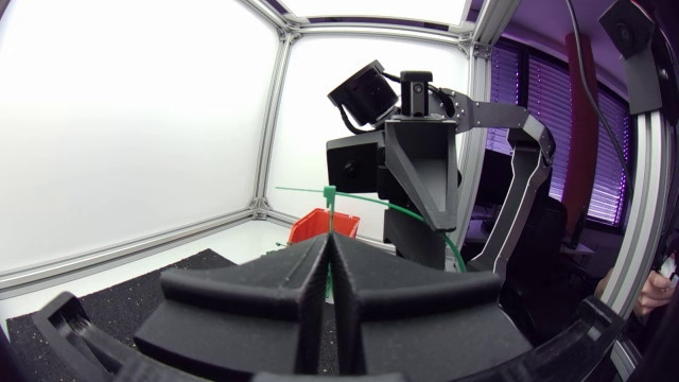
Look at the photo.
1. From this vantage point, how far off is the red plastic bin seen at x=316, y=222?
Roughly 28.4 inches.
